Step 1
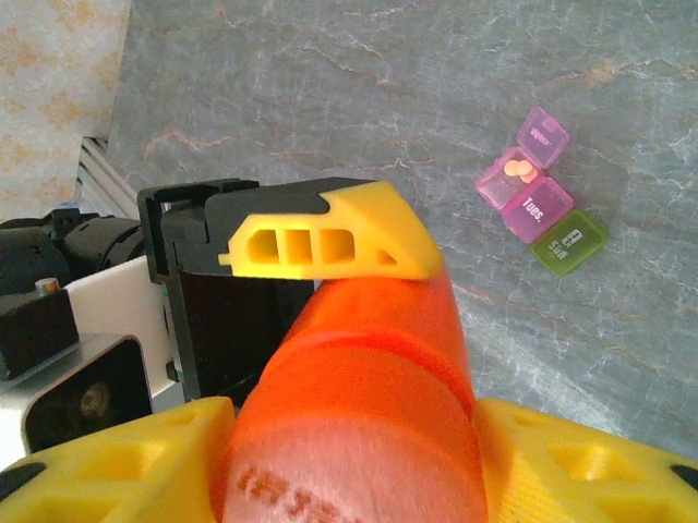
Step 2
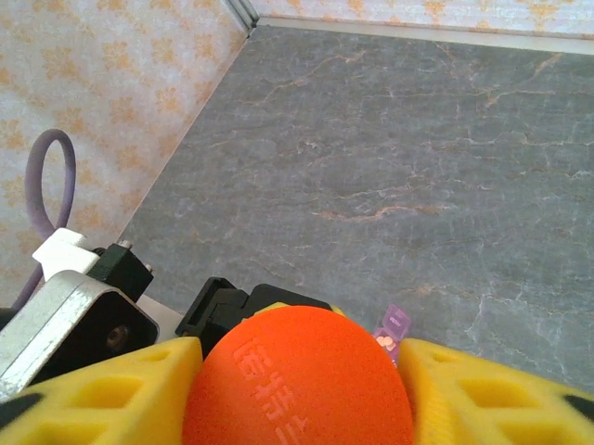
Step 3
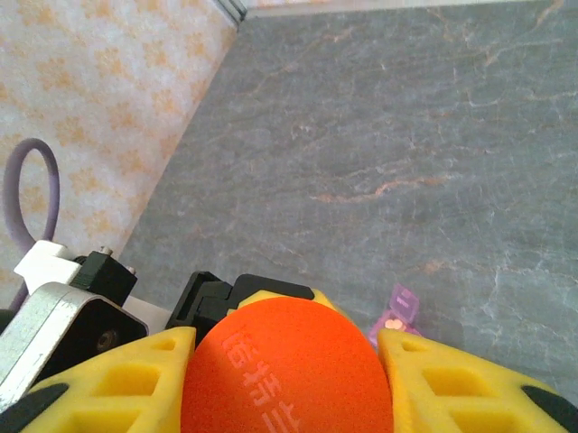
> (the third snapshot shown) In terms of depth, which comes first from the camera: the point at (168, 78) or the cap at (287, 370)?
The cap at (287, 370)
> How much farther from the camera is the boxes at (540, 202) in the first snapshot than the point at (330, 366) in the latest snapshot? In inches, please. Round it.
8 inches
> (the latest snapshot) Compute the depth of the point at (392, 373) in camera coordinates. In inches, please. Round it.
3 inches
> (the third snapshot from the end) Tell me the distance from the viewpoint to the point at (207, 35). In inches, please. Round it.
18 inches
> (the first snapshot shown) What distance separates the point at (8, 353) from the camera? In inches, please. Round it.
4 inches
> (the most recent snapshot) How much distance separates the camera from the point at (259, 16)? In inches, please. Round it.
28 inches
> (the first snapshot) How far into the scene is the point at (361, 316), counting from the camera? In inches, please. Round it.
4 inches
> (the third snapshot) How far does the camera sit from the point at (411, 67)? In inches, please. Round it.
19 inches
